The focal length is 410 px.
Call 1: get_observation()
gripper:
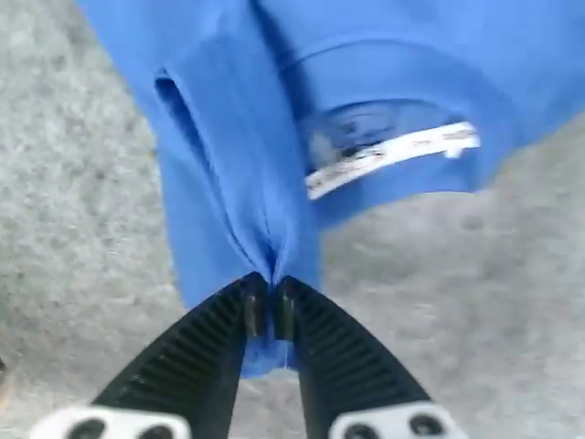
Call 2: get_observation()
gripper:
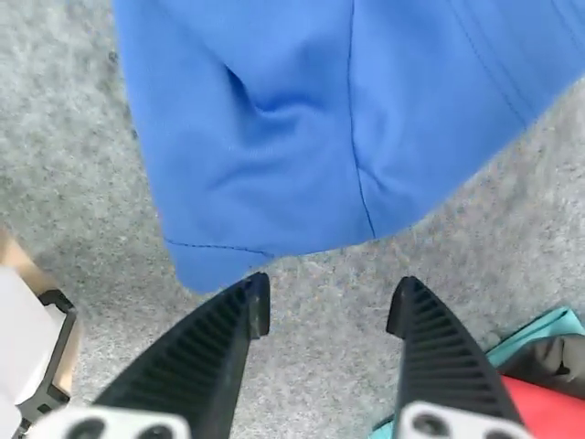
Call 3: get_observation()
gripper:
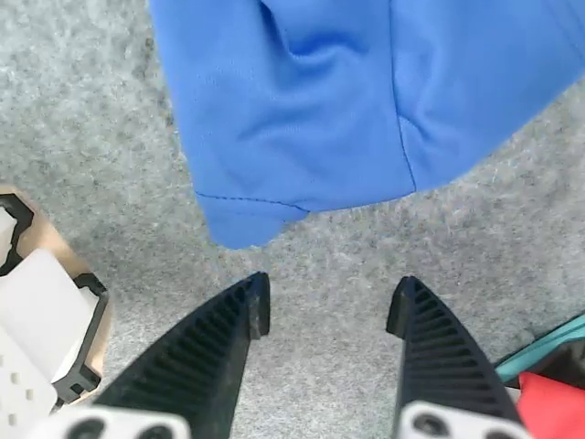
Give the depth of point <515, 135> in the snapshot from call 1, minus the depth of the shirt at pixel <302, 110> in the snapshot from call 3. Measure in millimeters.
-28 mm.
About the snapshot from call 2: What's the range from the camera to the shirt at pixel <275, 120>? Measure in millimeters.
176 mm.
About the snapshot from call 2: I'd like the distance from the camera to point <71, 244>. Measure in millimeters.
201 mm.
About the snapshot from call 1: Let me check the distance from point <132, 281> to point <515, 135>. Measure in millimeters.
177 mm.
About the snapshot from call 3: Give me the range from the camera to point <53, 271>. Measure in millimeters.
181 mm.
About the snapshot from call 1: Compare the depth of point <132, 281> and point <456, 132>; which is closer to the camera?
Point <456, 132>.
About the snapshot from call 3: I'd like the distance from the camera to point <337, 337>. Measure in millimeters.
239 mm.
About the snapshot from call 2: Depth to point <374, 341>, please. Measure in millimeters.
245 mm.
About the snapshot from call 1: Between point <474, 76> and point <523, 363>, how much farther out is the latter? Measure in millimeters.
78 mm.
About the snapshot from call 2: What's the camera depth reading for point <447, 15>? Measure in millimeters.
176 mm.
